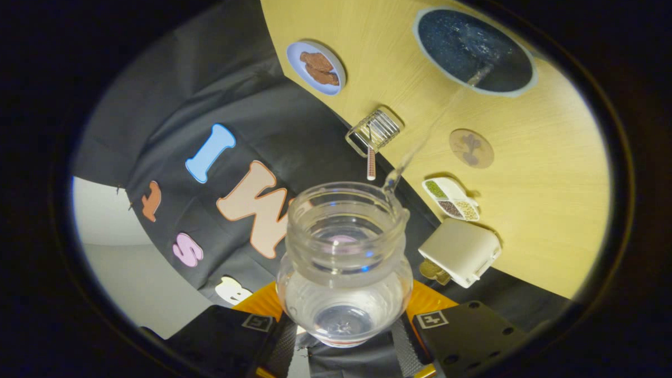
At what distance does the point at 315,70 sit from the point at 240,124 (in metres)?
0.491

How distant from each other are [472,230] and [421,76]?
0.403 metres

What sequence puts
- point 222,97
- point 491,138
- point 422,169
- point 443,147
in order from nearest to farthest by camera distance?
point 491,138 < point 443,147 < point 422,169 < point 222,97

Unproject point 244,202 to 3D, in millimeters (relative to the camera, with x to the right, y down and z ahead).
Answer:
(-386, 57, 700)

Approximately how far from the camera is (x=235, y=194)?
0.700 metres

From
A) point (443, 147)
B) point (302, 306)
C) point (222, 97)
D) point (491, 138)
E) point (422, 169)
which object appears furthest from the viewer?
point (222, 97)

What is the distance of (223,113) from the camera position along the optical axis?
2.188ft

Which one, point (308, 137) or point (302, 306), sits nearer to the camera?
point (302, 306)

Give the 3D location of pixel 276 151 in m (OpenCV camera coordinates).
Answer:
(-0.239, -0.172, 0.696)

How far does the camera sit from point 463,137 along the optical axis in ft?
0.732

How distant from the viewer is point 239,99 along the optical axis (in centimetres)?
65.8

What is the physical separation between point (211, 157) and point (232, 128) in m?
0.181

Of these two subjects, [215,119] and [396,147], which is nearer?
[396,147]

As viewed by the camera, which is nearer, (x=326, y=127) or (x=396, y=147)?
(x=396, y=147)

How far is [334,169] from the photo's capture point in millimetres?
699

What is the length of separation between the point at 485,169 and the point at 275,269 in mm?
834

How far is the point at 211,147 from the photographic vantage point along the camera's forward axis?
0.691 metres

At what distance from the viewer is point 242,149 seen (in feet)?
2.279

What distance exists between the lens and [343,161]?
0.698 metres

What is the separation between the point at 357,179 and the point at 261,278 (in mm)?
673

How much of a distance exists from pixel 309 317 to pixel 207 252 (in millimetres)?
939

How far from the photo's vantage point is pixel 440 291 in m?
0.608

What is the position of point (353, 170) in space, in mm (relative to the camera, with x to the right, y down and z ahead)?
(67, -83, 700)
